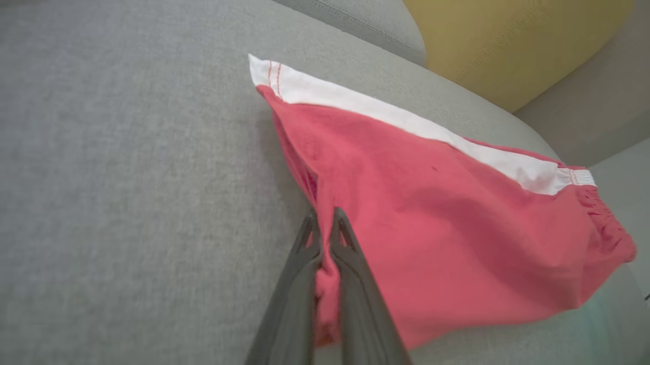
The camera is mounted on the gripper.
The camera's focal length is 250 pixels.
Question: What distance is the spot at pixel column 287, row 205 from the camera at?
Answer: 0.128 m.

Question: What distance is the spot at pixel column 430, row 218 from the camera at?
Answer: 0.140 m.

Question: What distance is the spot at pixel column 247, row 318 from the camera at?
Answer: 0.098 m.

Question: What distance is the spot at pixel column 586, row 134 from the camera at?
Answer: 0.589 m.

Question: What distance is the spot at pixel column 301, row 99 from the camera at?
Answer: 0.144 m.

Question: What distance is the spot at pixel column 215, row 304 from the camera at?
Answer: 0.095 m.

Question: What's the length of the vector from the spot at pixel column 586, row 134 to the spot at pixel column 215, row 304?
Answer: 0.878 m.

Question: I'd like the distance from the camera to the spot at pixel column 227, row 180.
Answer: 0.119 m.

